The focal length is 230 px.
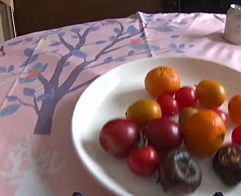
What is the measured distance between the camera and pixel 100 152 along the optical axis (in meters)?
0.231

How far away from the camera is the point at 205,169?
209mm

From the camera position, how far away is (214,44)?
1.593 feet

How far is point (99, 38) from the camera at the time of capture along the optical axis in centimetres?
52.9

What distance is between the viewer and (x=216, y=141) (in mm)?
201

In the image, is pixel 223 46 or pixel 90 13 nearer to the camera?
pixel 223 46

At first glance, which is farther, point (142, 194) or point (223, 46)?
point (223, 46)

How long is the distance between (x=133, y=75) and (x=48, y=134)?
14.5 cm

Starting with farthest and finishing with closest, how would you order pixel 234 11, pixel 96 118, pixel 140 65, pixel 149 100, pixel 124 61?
pixel 234 11
pixel 124 61
pixel 140 65
pixel 96 118
pixel 149 100

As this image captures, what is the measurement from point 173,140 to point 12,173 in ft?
0.587

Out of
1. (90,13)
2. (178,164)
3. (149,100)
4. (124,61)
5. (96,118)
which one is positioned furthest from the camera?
(90,13)

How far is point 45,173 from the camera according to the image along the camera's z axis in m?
0.227

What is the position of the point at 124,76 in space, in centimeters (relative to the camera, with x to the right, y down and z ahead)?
(0.5, -3.1, 32.8)

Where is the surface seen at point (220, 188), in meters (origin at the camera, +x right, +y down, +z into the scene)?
(0.094, 0.083, 0.188)

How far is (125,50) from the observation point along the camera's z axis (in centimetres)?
47.2

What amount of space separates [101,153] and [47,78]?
0.223m

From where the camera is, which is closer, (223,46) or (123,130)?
(123,130)

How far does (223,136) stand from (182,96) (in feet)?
0.264

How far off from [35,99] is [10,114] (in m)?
0.047

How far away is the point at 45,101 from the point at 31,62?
6.47 inches

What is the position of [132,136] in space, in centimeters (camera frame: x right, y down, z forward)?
(1.2, 3.6, 21.5)

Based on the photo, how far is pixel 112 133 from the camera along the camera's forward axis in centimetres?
21.5

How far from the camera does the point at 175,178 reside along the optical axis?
0.171m
